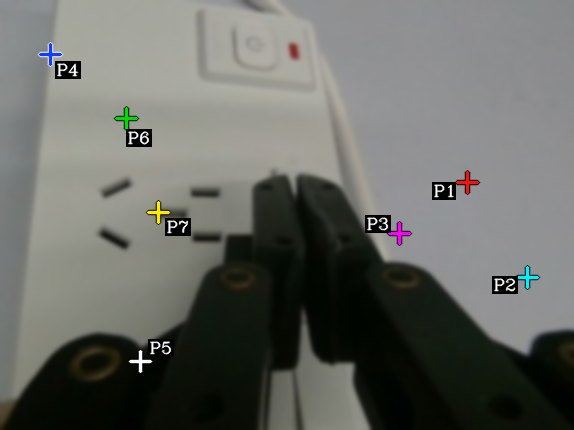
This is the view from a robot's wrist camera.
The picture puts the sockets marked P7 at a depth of 112 millimetres.
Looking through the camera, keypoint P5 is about 59 millimetres away.
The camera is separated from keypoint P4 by 118 millimetres.
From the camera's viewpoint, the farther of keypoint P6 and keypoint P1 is keypoint P1.
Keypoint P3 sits 165 millimetres from the camera.
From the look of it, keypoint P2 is 178 millimetres from the camera.
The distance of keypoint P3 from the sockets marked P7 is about 92 millimetres.
